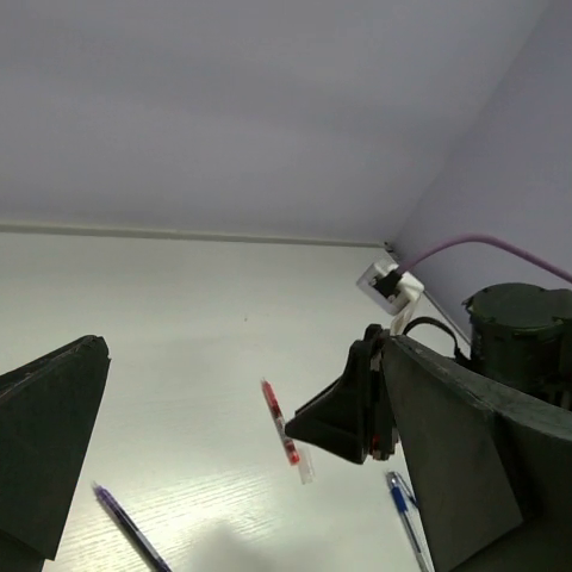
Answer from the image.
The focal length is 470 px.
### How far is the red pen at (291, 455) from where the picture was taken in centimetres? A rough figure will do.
55 centimeters

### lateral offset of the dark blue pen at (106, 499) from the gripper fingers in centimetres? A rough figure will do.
14 centimeters left

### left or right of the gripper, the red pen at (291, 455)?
right

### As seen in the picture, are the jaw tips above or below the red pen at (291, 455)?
above

